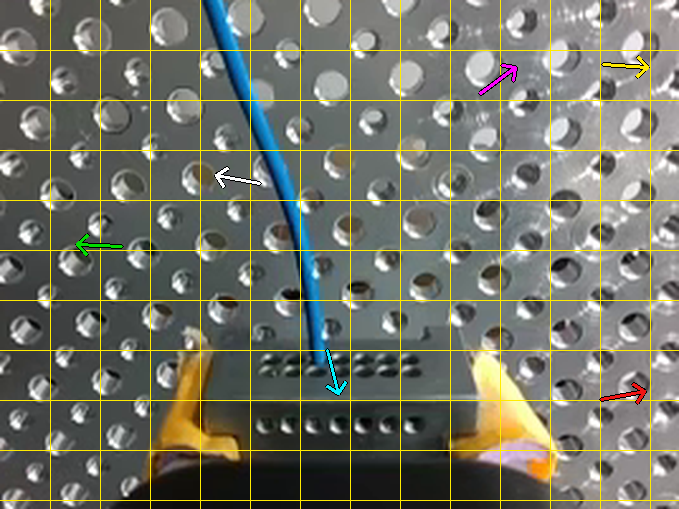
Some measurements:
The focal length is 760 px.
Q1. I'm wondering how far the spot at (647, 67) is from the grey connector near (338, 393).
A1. approx. 13.8 cm

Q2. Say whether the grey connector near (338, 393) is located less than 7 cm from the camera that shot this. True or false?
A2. false

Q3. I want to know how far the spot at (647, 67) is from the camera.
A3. approx. 20.3 cm

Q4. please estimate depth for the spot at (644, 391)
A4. approx. 23.7 cm

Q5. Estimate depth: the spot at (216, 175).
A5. approx. 21.3 cm

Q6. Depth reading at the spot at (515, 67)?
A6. approx. 20.3 cm

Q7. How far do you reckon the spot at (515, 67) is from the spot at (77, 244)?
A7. approx. 13.1 cm

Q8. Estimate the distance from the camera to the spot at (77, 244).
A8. approx. 21.9 cm

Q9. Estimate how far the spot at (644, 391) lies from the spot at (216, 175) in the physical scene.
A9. approx. 14.6 cm

